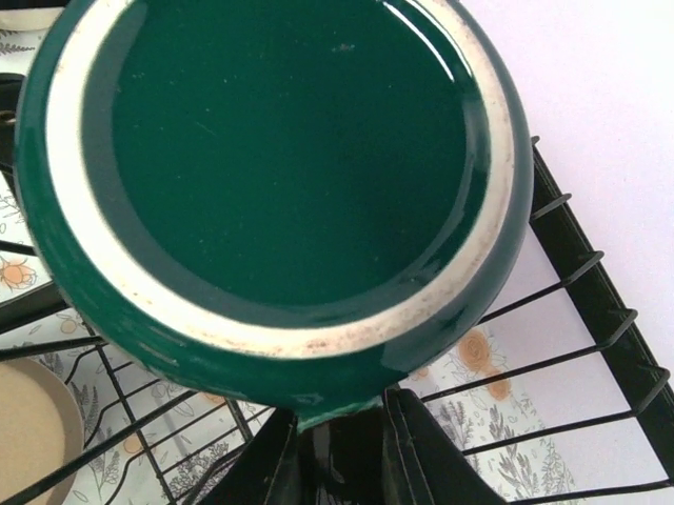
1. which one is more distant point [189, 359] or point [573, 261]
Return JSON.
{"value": "point [573, 261]"}
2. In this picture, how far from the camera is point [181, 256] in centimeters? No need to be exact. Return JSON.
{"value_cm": 7}
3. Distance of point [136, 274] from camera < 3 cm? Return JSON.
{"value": false}
